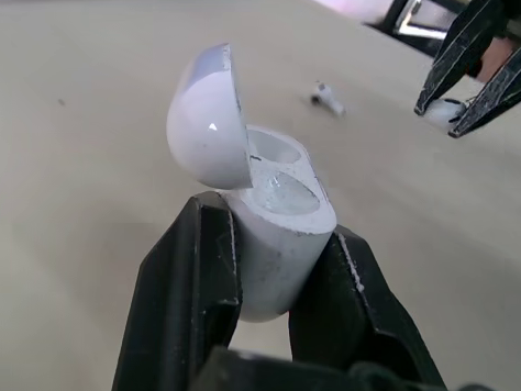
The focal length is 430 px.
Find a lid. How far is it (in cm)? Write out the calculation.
Position in the image: (207, 133)
Opposite edges: (192, 61), (217, 188)
Size in pixels = sqrt((217 - 192)^2 + (188 - 61)^2) = 129 px
Actual size: about 2.3 cm
Distance = focal length * actual size / size in pixels = 430 * 2.3 / 129 = 7.7 cm
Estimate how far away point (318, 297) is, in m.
0.074
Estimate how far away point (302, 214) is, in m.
0.075
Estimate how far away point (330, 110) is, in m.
0.312
